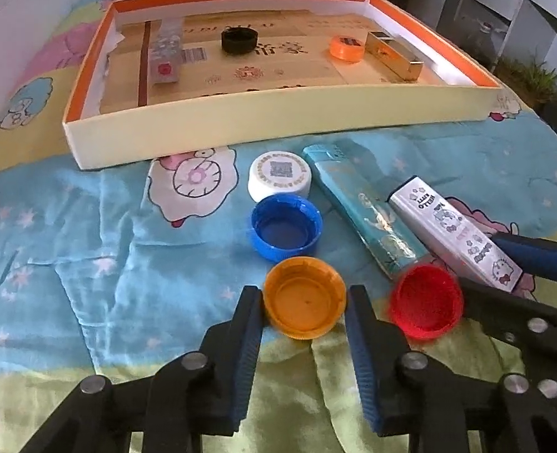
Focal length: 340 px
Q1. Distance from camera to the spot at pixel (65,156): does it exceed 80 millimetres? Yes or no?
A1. yes

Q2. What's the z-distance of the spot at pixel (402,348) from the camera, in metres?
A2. 0.085 metres

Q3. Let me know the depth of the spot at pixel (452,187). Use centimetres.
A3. 18.0 centimetres

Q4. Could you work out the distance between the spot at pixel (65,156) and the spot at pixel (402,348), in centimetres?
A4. 19.7 centimetres

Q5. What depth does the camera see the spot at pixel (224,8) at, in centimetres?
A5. 30.9 centimetres

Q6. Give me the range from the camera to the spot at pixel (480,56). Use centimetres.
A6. 125.2 centimetres

